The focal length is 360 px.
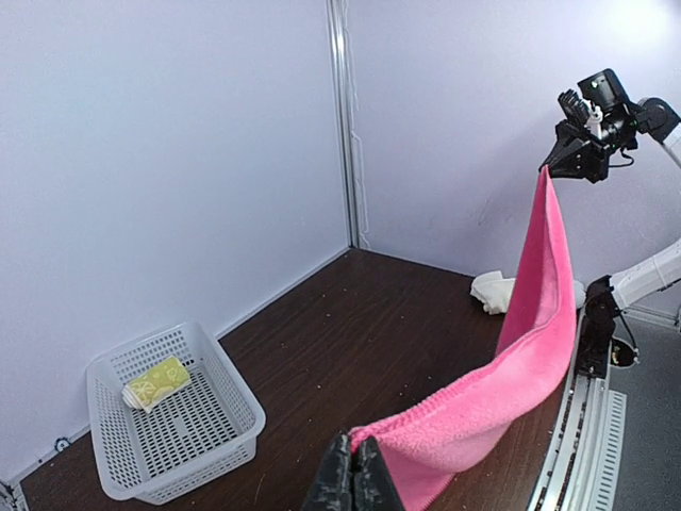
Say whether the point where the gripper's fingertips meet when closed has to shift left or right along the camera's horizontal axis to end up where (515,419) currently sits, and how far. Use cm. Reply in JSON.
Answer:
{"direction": "right", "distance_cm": 27.8}

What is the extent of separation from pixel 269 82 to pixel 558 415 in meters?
0.935

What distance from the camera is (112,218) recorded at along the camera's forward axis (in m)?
0.560

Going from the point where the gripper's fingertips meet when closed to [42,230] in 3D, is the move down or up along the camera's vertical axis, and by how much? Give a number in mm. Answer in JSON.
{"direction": "up", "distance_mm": 114}

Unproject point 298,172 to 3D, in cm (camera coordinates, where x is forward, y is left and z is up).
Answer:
(93.0, 13.6, 25.0)

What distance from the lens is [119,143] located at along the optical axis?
21.21 inches

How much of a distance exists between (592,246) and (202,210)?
918mm

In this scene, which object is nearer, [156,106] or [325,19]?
[156,106]

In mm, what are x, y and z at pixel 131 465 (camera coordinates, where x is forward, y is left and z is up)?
(440, 349, -319)

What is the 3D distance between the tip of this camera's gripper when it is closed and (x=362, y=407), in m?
0.530

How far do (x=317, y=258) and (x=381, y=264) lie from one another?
0.191 metres

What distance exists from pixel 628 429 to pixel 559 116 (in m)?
0.655

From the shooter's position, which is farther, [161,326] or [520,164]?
[520,164]

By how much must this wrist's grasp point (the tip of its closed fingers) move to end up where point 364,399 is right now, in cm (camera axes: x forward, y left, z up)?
(50.9, -2.5, -18.2)

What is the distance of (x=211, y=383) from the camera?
643 mm

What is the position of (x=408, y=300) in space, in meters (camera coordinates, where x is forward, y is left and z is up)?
(0.861, -0.143, -0.083)

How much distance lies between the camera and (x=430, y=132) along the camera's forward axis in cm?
88.7

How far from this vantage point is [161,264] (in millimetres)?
664

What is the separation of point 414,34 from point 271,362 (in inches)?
33.77

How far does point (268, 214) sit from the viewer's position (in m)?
0.877

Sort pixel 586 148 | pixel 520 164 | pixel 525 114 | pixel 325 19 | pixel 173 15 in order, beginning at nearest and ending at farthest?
pixel 586 148, pixel 173 15, pixel 525 114, pixel 520 164, pixel 325 19

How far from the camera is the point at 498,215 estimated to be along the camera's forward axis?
34.16 inches

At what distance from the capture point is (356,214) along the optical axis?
114.6cm

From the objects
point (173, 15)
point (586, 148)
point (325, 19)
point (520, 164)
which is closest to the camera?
point (586, 148)

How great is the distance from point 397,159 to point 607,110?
621 millimetres

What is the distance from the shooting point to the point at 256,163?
0.814 meters
